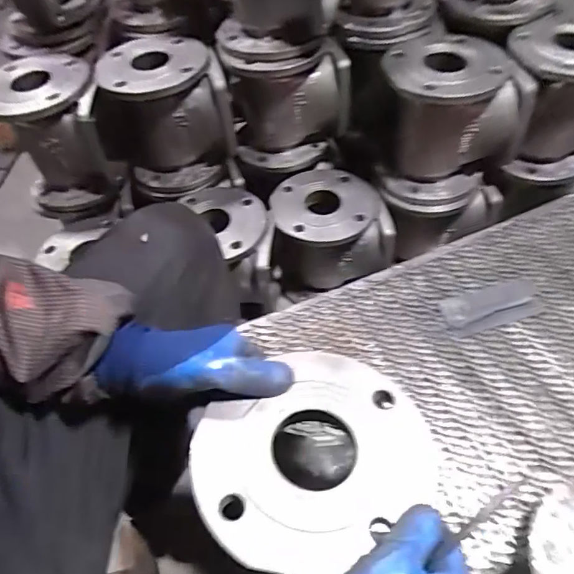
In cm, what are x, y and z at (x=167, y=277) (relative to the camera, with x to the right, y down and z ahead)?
(-10.9, -0.8, 44.9)

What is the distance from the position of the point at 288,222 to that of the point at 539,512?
52.4 centimetres

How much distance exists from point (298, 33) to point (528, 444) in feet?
2.046

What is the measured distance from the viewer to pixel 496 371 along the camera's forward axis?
621 mm

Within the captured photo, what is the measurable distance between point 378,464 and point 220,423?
0.407 feet

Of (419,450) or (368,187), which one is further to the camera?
(368,187)

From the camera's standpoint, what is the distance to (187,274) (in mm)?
462

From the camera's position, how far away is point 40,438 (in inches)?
15.64

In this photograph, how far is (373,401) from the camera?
0.401m

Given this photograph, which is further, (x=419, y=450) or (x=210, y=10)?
(x=210, y=10)

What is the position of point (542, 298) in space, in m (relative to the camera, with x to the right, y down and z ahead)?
(0.351, 0.016, 0.674)

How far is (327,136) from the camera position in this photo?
848 millimetres

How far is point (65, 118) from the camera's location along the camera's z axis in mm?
735

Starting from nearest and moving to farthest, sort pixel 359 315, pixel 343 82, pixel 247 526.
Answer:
1. pixel 247 526
2. pixel 359 315
3. pixel 343 82

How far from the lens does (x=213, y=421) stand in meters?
0.386

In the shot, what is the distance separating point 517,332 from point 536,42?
0.421 metres

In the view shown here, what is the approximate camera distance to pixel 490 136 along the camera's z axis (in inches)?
29.33

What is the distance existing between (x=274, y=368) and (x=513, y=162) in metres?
0.618

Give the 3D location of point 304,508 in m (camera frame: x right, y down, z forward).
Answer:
(0.012, 0.152, 0.337)

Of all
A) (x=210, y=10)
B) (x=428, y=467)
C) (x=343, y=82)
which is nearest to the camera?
(x=428, y=467)

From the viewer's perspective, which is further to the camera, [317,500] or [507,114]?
[507,114]

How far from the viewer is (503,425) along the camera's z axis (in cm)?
58.2

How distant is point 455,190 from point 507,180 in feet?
0.315
